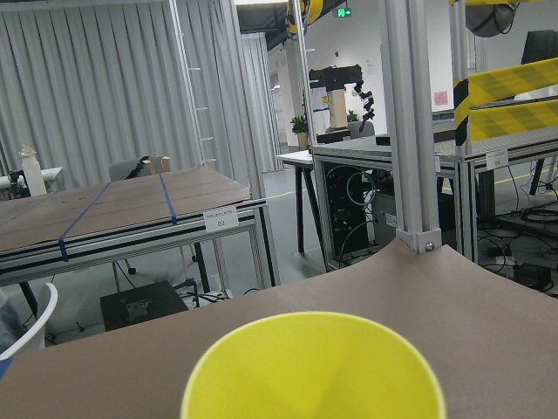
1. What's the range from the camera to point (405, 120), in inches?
14.9 inches
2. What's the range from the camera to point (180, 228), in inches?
37.3 inches
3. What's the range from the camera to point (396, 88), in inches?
14.8 inches
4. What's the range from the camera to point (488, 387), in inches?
8.9 inches
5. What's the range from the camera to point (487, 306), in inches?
12.1 inches
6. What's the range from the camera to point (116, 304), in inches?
65.2 inches
